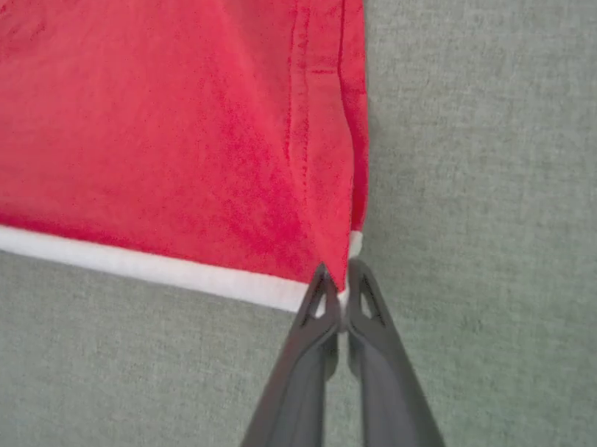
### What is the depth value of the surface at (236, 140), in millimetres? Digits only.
147

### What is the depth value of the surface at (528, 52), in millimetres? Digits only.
119

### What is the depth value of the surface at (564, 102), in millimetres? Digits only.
112

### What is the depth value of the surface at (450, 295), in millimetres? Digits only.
113

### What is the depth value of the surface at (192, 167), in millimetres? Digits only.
153

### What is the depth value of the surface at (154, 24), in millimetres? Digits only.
167

